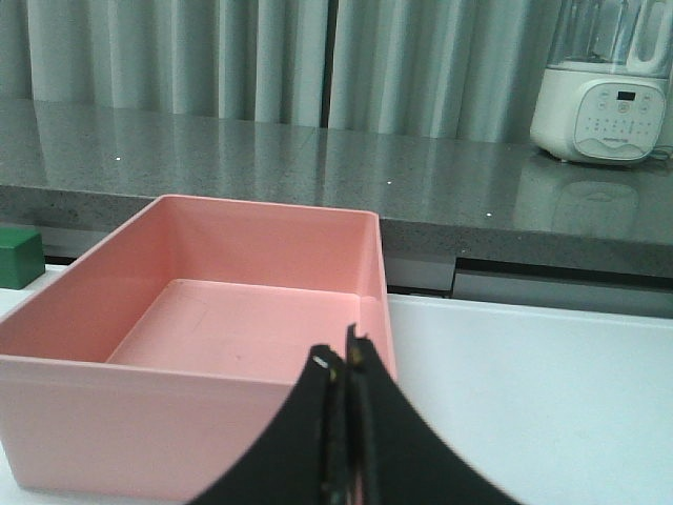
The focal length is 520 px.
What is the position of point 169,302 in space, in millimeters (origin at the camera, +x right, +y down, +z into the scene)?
(-173, 65, 548)

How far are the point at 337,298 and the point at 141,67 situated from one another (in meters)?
0.857

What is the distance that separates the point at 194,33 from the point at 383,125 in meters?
0.457

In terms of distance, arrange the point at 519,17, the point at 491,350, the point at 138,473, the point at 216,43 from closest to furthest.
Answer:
the point at 138,473
the point at 491,350
the point at 519,17
the point at 216,43

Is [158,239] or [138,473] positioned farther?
[158,239]

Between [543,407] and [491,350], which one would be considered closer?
[543,407]

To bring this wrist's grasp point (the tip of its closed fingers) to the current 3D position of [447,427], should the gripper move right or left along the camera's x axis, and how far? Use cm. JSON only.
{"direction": "right", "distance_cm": 8.7}

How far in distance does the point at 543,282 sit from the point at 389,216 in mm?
197

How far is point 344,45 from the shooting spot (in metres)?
1.113

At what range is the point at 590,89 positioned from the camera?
2.926 ft

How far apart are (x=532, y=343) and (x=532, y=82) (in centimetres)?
80.6

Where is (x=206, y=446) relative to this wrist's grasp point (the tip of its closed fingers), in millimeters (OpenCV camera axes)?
(-77, 88, 187)

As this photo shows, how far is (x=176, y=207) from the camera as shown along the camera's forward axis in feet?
1.864

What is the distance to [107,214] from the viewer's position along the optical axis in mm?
589

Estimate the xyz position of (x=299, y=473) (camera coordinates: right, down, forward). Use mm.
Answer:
(-4, 30, 67)

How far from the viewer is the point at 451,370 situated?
48.1cm

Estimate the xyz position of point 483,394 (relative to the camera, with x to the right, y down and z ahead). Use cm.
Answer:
(13.0, 13.4, 45.3)

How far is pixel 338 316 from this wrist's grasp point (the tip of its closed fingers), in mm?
438

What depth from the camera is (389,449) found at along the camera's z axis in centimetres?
7.2

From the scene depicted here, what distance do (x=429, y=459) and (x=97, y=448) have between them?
297 mm

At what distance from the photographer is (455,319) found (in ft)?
1.878

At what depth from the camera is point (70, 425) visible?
0.301 m

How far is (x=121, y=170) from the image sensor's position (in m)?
0.670

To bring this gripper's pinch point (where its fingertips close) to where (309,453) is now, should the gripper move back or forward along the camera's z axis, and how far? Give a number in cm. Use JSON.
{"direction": "back", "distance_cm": 4.5}

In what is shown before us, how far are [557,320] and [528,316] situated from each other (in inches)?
1.24

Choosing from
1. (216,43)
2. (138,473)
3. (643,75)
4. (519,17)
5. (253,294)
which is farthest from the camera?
(216,43)

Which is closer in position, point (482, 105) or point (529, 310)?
point (529, 310)
